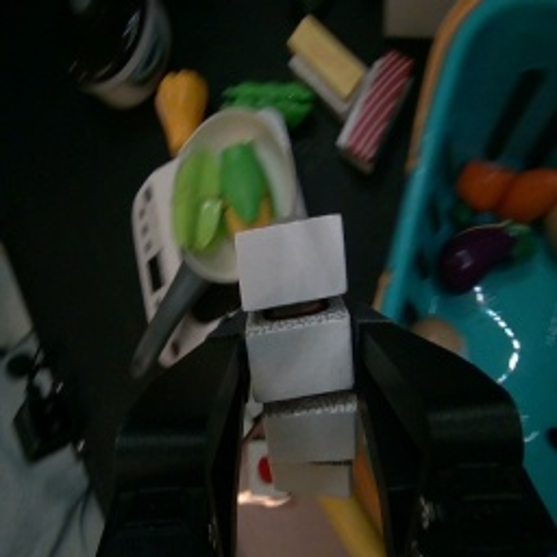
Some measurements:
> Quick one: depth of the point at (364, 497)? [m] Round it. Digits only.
0.28
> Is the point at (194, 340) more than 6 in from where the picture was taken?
yes
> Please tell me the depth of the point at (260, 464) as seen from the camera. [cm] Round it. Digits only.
33
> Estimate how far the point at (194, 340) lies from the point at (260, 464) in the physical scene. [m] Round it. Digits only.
0.12
